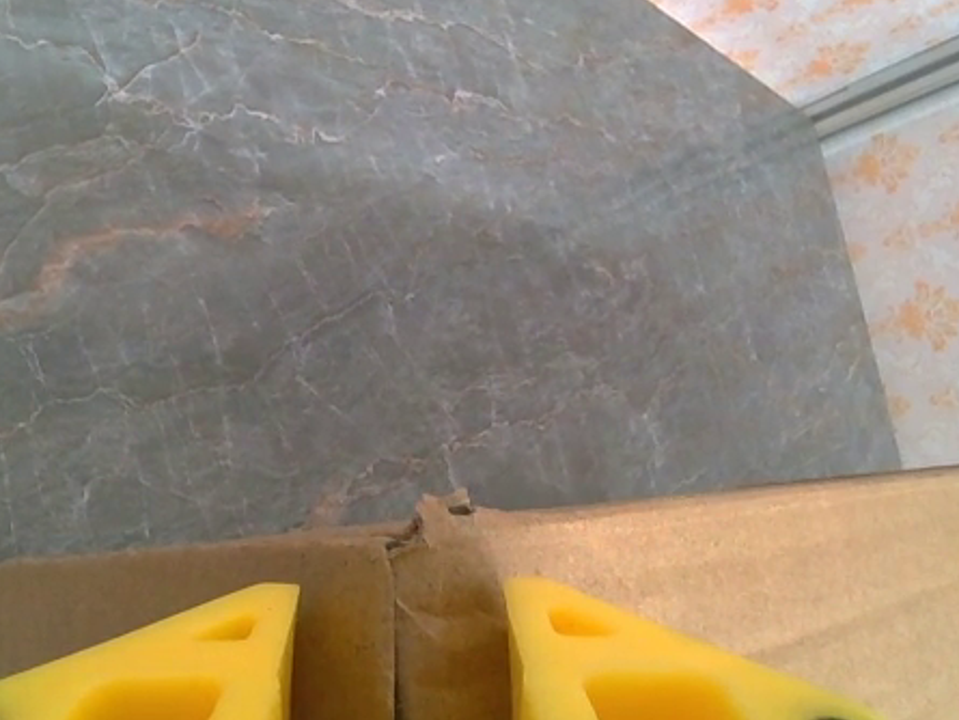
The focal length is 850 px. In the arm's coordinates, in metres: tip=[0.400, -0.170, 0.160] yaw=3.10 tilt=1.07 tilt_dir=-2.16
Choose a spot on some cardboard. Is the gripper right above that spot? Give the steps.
Cardboard: at (906, 591)
Where the gripper would land: (396, 626)
Offset right in the image ≈ 0.144 m
Offset up in the image ≈ 0.009 m
Image right, in the arm's axes = (cos(yaw), sin(yaw)) = (cos(3.10), sin(3.10)) = (-0.999, 0.042)
Image up, in the arm's axes = (-sin(yaw), cos(yaw)) = (-0.042, -0.999)
Move = offset right · image right + offset up · image up = 0.144 · (-0.999, 0.042) + 0.009 · (-0.042, -0.999) = (-0.144, -0.003) m
Target = tip + move = (0.400, -0.170) + (-0.144, -0.003) = (0.256, -0.173) m
Length of the move = √((-0.144)² + (-0.003)²) = 0.144 m
Lined up (within 0.02 m)? 0.144 ≥ 0.02, so no
